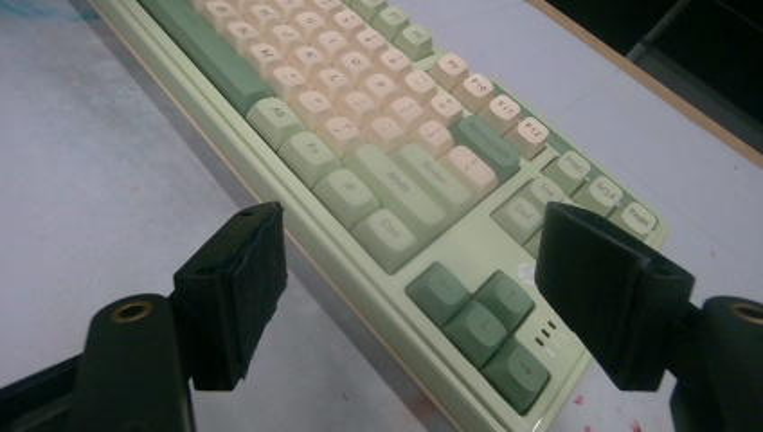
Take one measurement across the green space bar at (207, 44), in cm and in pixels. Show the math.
Real size ≈ 1.6 cm
Opposite edges: (192, 60), (216, 36)
Apparent size = sqrt((216 - 192)^2 + (60 - 36)^2) = 34 px
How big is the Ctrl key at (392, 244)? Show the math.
Real size ≈ 2.2 cm
Opposite edges: (367, 217), (406, 259)
Apparent size = sqrt((406 - 367)^2 + (259 - 217)^2) = 57 px
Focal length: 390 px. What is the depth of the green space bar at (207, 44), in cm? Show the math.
Distance = focal length * real size / apparent size = 390 * 1.6 / 34 = 18.4 cm
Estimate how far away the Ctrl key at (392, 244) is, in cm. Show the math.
Distance = focal length * real size / apparent size = 390 * 2.2 / 57 = 15.1 cm
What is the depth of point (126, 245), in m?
0.144
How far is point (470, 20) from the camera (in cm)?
34.4
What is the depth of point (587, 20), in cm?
148.6
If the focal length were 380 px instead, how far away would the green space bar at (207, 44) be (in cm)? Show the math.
Distance = focal length * real size / apparent size = 380 * 1.6 / 34 = 17.9 cm
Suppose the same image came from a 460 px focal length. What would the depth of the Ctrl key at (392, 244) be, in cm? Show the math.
Distance = focal length * real size / apparent size = 460 * 2.2 / 57 = 17.8 cm
